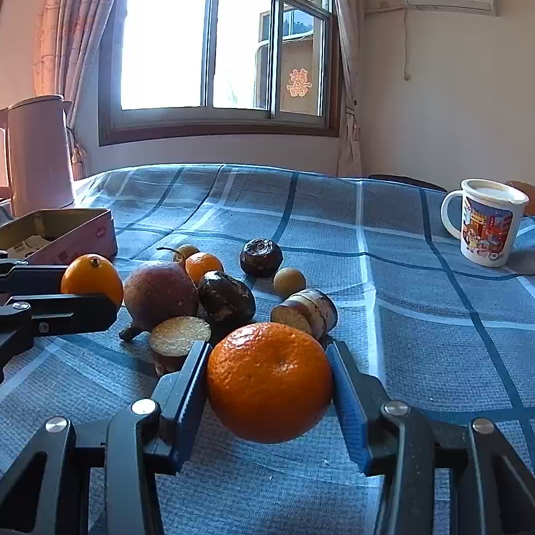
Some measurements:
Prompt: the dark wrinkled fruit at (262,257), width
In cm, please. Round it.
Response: 4 cm.

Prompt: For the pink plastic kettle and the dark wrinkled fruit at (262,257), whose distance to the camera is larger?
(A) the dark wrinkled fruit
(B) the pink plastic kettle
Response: (B) the pink plastic kettle

